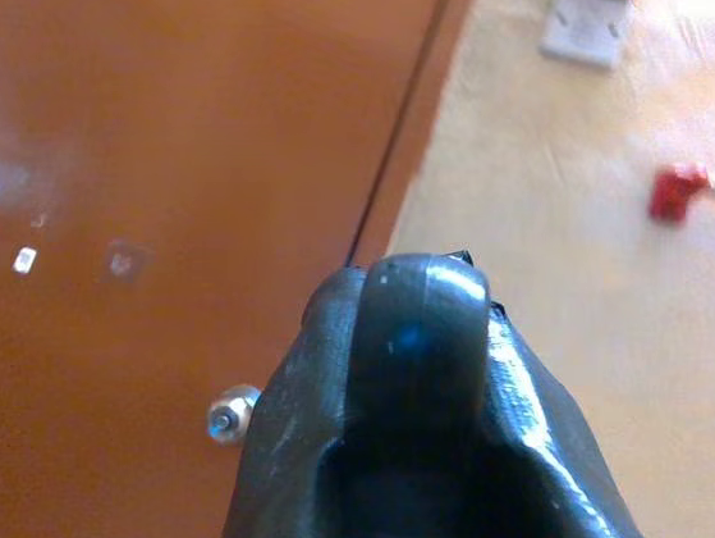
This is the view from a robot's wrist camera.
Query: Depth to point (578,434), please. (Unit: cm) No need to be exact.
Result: 6 cm from the camera.
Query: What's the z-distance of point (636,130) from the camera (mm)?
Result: I'd say 632 mm.
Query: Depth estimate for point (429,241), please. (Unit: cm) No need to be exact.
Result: About 66 cm.
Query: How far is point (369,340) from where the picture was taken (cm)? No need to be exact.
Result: 6 cm, roughly.
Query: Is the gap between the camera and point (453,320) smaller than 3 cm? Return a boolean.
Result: false
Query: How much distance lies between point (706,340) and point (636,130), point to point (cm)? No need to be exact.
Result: Looks like 26 cm.
